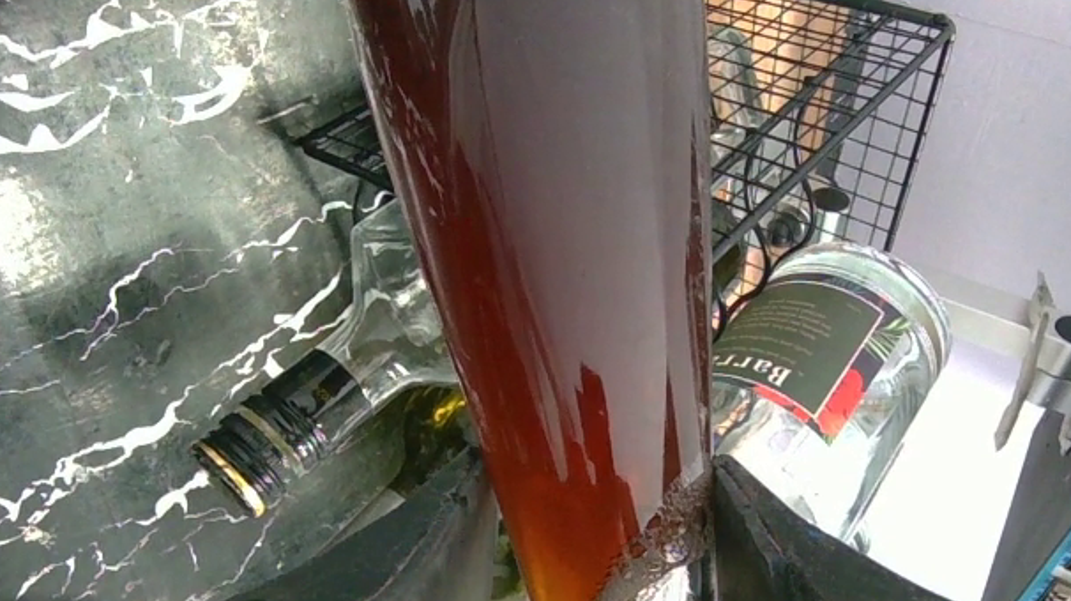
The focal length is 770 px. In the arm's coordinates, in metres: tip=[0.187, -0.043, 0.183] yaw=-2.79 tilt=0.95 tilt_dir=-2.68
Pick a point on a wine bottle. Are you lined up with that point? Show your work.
Wine bottle: pixel (833, 347)
Spot straight below the gripper: (129, 198)
Offset right in the picture ≈ 0.153 m
Offset up in the picture ≈ -0.082 m
Picture right, in the arm's axes = (cos(yaw), sin(yaw)) = (cos(-2.79), sin(-2.79)) = (-0.939, -0.344)
Picture up, in the arm's axes = (-sin(yaw), cos(yaw)) = (0.344, -0.939)
Move = offset right × picture right + offset up × picture up = 0.153 × (-0.939, -0.344) + (-0.082) × (0.344, -0.939) = (-0.172, 0.024) m
Goal = tip + move = (0.187, -0.043) + (-0.172, 0.024) = (0.015, -0.019) m
Distance to move = √((-0.172)² + 0.024²) = 0.174 m
Lined up (within 0.02 m)? 0.174 ≥ 0.02, so no
